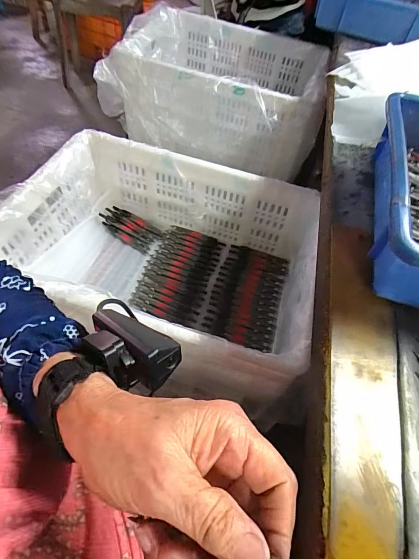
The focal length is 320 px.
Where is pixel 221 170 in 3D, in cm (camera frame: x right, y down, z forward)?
(2.2, -19.6, 57.5)

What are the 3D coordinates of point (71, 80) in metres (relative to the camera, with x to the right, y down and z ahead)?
(-0.765, -1.107, 1.784)

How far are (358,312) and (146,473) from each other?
217 mm

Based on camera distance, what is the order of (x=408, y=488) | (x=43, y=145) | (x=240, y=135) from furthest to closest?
(x=43, y=145) → (x=240, y=135) → (x=408, y=488)

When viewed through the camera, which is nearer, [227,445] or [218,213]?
[227,445]

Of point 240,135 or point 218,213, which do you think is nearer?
point 218,213

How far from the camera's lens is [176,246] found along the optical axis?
2.287 ft

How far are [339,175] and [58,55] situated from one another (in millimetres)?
2157

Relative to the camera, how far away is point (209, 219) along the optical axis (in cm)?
67.9

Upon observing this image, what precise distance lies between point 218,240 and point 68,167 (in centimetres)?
32.5

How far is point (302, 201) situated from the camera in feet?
1.898

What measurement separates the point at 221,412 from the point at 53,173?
1.718ft

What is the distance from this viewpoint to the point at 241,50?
915 mm

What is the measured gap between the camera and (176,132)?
2.588 feet

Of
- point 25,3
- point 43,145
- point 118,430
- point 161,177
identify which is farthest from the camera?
point 25,3

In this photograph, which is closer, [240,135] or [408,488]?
[408,488]

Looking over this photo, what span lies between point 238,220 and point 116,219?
0.267 m

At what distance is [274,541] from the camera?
0.487 feet

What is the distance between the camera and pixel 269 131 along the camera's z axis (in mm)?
762

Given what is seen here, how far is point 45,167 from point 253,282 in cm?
42.5

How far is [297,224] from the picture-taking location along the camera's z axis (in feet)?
2.044

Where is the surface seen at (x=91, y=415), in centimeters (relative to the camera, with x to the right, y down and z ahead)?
(-5.9, 6.9, 16.7)

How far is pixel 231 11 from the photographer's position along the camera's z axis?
3.589ft
